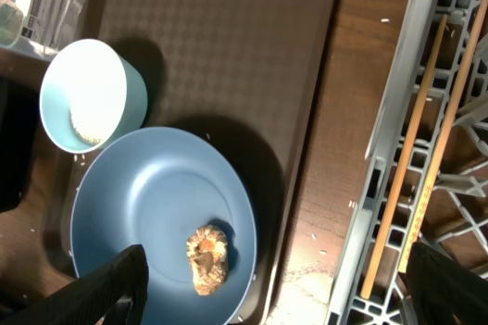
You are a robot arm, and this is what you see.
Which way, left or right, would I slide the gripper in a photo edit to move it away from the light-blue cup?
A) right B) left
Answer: A
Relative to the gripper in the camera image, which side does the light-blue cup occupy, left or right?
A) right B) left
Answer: B
